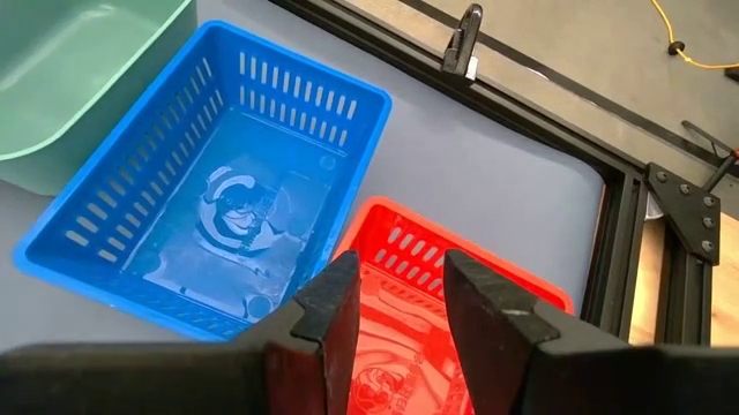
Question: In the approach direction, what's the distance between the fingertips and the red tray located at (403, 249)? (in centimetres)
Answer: around 8.3 centimetres

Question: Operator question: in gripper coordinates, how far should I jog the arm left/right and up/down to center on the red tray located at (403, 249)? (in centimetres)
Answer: right 0.8 centimetres, down 3.6 centimetres

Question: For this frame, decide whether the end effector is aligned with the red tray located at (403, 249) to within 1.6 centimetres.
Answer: no

